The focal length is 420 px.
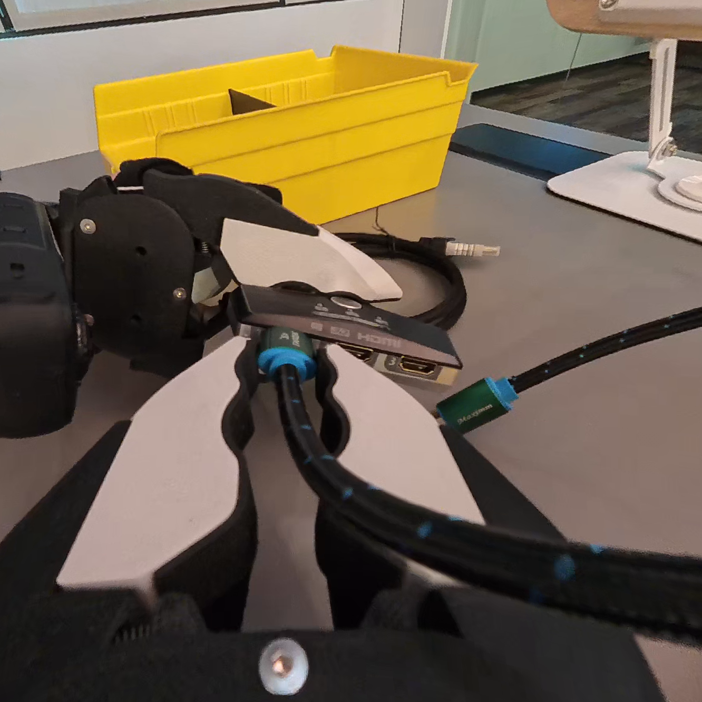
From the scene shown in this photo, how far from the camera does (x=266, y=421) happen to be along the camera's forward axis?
0.711 ft

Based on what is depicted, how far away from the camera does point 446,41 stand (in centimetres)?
305.7

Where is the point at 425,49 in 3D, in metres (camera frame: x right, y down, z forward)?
(0.462, -2.062, 3.137)

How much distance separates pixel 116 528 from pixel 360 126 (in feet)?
1.17

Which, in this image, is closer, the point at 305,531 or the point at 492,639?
the point at 492,639

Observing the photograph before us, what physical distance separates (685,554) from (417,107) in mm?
348

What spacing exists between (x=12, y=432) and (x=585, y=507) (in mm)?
212

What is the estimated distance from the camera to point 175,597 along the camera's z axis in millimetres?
56

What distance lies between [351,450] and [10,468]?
19.9 cm

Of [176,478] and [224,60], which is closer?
[176,478]

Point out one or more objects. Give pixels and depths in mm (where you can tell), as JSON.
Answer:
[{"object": "coiled black cable", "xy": [435, 286]}, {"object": "yellow bin", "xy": [276, 127], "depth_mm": 306}, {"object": "black braided HDMI cable", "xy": [359, 494]}, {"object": "dark switch", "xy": [364, 330], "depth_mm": 159}]

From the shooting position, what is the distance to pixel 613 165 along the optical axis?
48.7cm

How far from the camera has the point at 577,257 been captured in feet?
1.15

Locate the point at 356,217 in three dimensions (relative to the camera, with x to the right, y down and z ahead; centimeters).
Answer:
(0.0, -12.2, 40.3)

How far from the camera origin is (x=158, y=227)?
0.528ft

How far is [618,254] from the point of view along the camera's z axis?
1.169ft

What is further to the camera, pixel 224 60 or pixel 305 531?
pixel 224 60

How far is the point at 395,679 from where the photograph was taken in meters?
0.05
